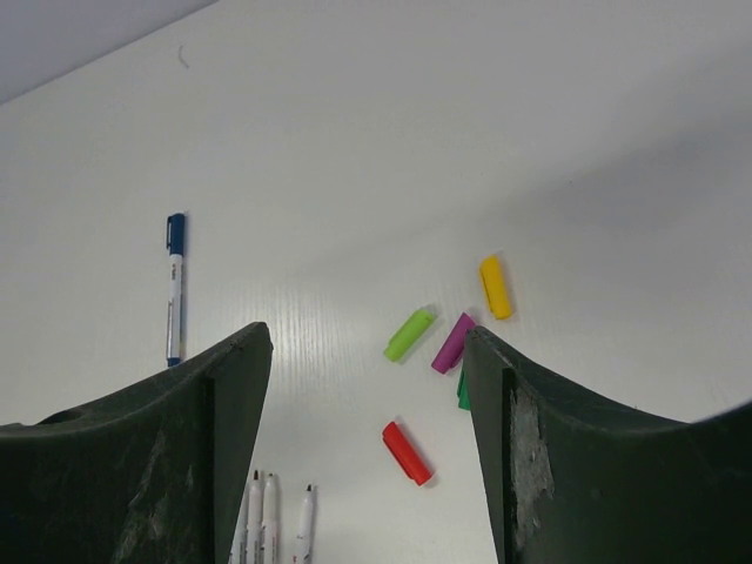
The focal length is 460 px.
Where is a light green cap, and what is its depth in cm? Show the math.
Location: (418, 322)
Edge pixels: (387, 356), (428, 312)
Apparent size = √((428 − 387)² + (356 − 312)²) = 60 px
True size ≈ 4.2 cm
Distance from the camera = focal length × true size / apparent size = 460 × 4.2 / 60 = 32.2 cm
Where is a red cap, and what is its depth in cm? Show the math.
Location: (395, 441)
Edge pixels: (385, 427), (425, 481)
Apparent size = √((425 − 385)² + (481 − 427)²) = 67 px
True size ≈ 4.1 cm
Distance from the camera = focal length × true size / apparent size = 460 × 4.1 / 67 = 28.1 cm
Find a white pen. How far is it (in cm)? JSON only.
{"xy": [303, 537], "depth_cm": 30.4}
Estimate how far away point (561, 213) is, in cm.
30.8
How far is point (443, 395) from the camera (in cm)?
30.3
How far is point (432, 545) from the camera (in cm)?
28.1
